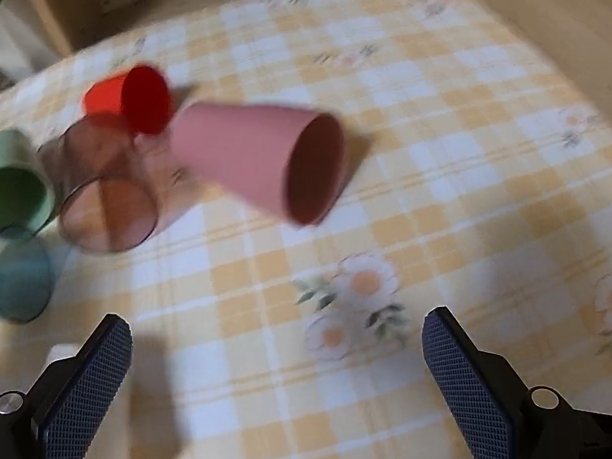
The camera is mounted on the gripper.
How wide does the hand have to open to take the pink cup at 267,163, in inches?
Probably around 2.4 in.

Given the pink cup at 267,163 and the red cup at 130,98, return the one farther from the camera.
It would be the red cup.

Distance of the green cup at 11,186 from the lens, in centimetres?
The green cup at 11,186 sits about 31.2 cm away.

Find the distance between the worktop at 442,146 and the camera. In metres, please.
Its depth is about 0.274 m.

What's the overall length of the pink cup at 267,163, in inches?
It's about 4.8 in long.

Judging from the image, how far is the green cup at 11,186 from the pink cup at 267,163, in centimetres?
Straight line: 25.9 cm.

